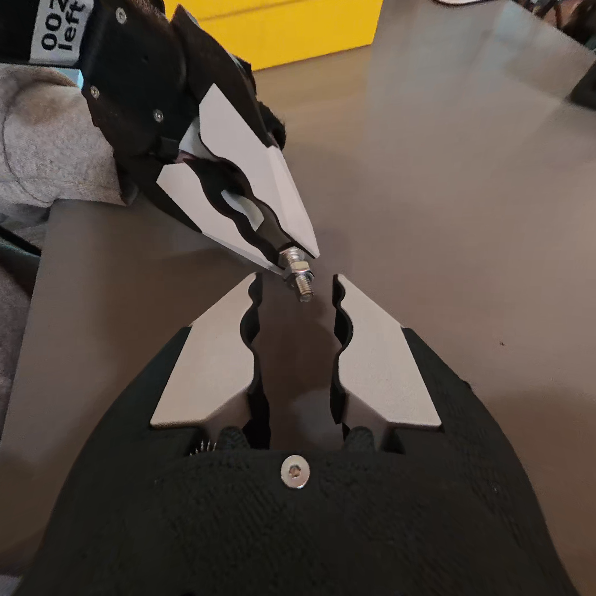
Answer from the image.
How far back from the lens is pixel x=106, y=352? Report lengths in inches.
Close to 6.3 inches.
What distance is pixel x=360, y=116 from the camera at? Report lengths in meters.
It's roughly 0.252 meters from the lens.
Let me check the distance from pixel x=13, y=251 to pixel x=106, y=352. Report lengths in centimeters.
Straight line: 20.5 centimeters.
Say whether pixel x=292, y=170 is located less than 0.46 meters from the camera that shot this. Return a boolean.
True
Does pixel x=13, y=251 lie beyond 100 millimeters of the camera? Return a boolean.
True
